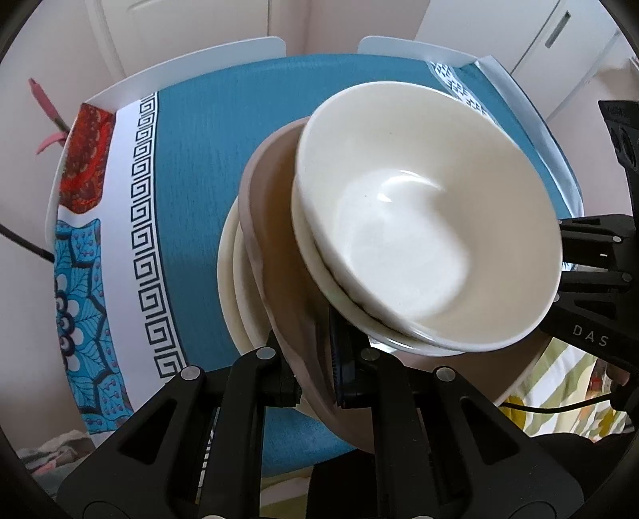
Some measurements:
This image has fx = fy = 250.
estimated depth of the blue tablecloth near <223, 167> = 8.2 inches.
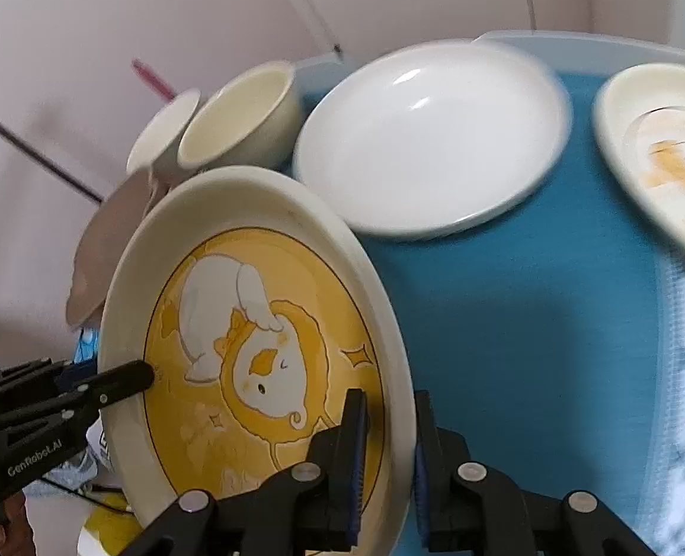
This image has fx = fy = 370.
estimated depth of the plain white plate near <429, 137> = 9.6 inches.
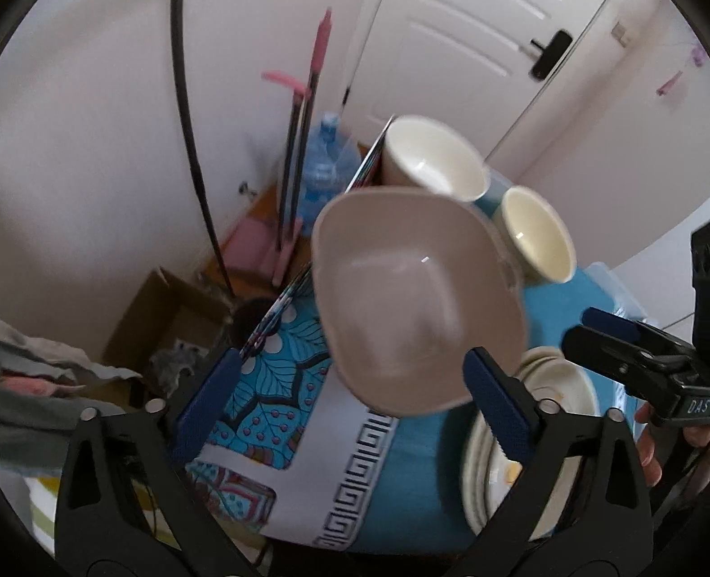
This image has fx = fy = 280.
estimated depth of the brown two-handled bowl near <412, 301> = 9.7 inches.
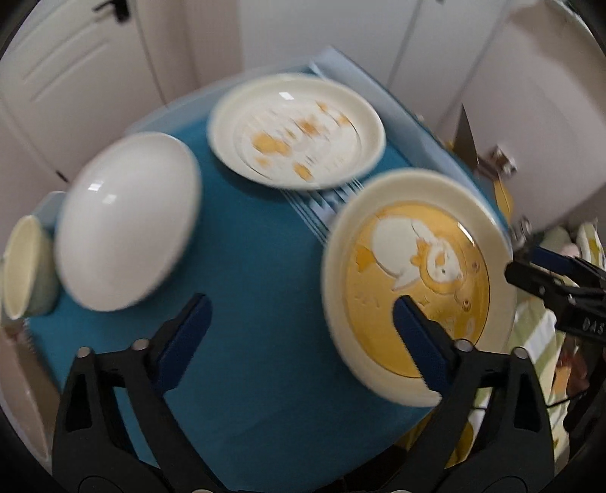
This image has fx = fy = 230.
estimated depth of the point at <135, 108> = 31.4 inches.
